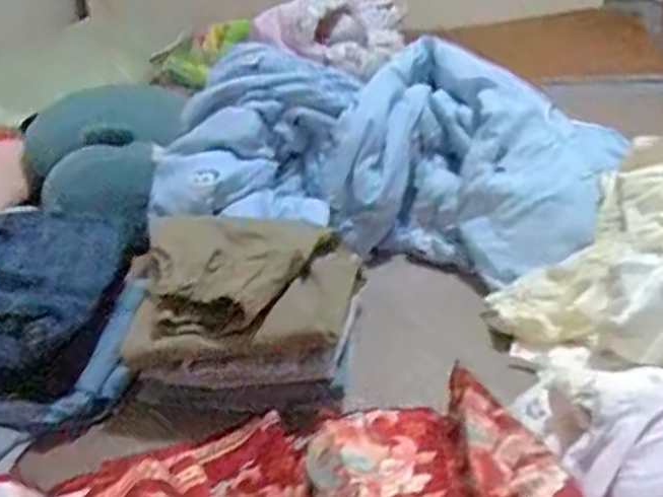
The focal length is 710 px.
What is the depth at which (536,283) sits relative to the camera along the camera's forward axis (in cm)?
89.3

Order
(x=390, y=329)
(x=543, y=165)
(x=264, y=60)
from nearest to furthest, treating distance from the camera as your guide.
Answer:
(x=390, y=329) → (x=543, y=165) → (x=264, y=60)

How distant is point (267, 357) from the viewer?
73.3 centimetres

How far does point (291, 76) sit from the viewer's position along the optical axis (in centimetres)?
112.2

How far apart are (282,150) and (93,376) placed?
0.470 m

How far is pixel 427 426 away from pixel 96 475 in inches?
12.45

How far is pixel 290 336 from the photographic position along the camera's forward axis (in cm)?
73.4

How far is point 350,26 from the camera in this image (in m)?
1.259

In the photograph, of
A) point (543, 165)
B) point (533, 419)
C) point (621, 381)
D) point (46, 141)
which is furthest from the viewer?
point (46, 141)

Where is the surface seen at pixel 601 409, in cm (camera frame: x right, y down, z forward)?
(21.4, 12.8, 56.1)

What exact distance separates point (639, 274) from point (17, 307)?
2.111ft

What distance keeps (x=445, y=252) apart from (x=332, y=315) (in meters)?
0.299

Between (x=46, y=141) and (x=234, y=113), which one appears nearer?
(x=234, y=113)

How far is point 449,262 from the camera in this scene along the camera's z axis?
100.9 centimetres

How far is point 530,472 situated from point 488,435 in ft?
0.181

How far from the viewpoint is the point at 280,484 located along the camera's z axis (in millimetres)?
650

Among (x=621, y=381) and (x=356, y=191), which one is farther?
(x=356, y=191)

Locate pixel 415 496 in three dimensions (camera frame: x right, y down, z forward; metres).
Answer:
(0.071, 0.208, 0.594)

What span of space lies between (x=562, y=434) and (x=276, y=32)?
2.786ft

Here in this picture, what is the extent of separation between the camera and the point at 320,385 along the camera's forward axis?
29.19 inches

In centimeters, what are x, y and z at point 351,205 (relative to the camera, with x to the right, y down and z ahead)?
(2.9, -6.2, 102.5)

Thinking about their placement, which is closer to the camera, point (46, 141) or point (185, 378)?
point (185, 378)

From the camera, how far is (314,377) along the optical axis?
2.439 ft
